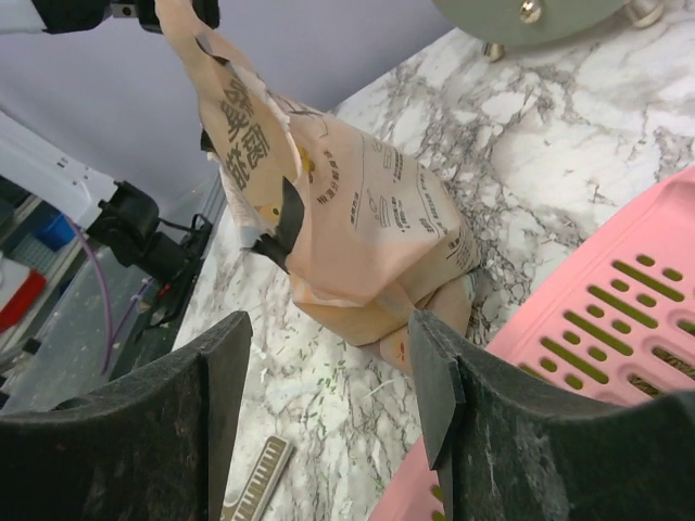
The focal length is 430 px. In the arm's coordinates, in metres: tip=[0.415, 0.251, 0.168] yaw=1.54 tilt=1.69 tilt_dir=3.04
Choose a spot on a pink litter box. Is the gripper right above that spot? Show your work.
Pink litter box: at (604, 331)
Going straight down, the gripper lands at: (480, 462)
Gap right in the image ≈ 0.079 m
Gap up in the image ≈ -0.007 m (measured parallel to the ground, though from here the point appears above the landing spot)
Image right, in the arm's axes = (cos(yaw), sin(yaw)) = (cos(1.54), sin(1.54)) = (0.031, 1.000)
Image up, in the arm's axes = (-sin(yaw), cos(yaw)) = (-1.000, 0.031)
Move = gap right × image right + gap up × image up = 0.079 × (0.031, 1.000) + (-0.007) × (-1.000, 0.031) = (0.009, 0.079) m
New position = tip + move = (0.415, 0.251) + (0.009, 0.079) = (0.424, 0.330) m
Distance to move = √(0.009² + 0.079²) = 0.080 m
Lined up (within 0.02 m)? 0.080 ≥ 0.02, so no
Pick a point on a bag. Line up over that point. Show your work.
Bag: at (365, 230)
Going straight down, the gripper lands at: (480, 462)
Gap right in the image ≈ 0.003 m
Gap up in the image ≈ 0.074 m
Image right, in the arm's axes = (cos(yaw), sin(yaw)) = (cos(1.54), sin(1.54)) = (0.031, 1.000)
Image up, in the arm's axes = (-sin(yaw), cos(yaw)) = (-1.000, 0.031)
Move = gap right × image right + gap up × image up = 0.003 × (0.031, 1.000) + 0.074 × (-1.000, 0.031) = (-0.074, 0.005) m
New position = tip + move = (0.415, 0.251) + (-0.074, 0.005) = (0.341, 0.256) m
Distance to move = √((-0.074)² + 0.005²) = 0.074 m
Lined up before moving (within 0.02 m)? 0.074 ≥ 0.02, so no
